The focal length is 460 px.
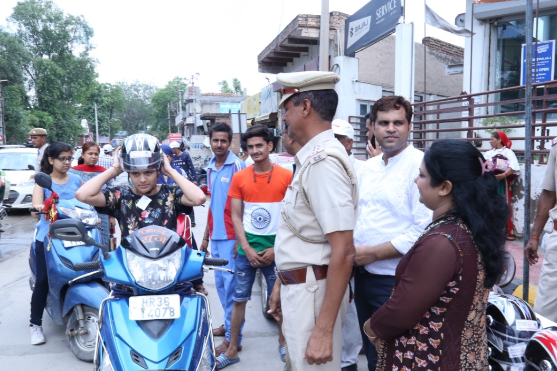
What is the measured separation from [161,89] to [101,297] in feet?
260

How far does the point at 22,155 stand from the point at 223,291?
448 inches

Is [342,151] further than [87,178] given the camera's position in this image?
No

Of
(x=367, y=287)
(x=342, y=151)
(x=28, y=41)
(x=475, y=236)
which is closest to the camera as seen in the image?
(x=475, y=236)

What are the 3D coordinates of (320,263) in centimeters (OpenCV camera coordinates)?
(18, 34, 204)

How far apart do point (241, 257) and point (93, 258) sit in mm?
1356

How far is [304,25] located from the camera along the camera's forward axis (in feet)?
53.8

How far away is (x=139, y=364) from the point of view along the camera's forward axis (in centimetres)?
213

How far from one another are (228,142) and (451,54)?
17.6m

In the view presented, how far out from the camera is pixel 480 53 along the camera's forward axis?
10.8 meters

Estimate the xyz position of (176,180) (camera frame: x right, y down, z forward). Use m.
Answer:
(-0.70, -0.04, 3.13)

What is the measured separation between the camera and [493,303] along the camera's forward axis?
2367mm

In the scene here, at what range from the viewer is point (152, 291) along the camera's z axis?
2.41 meters

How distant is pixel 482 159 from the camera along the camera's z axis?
1.82 m

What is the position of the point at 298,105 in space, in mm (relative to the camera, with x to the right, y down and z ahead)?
(90, -372, 2148)

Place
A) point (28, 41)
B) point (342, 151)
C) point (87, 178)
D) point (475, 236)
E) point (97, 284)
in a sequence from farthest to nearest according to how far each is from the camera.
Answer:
point (28, 41) > point (87, 178) > point (97, 284) > point (342, 151) > point (475, 236)

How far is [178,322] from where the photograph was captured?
7.66ft

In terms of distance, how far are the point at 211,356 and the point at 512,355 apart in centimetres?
151

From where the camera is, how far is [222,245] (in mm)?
4354

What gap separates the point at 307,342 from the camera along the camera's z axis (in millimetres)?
2029

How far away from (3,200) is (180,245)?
30.5 ft

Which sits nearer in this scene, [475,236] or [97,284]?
[475,236]

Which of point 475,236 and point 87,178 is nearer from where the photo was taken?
point 475,236
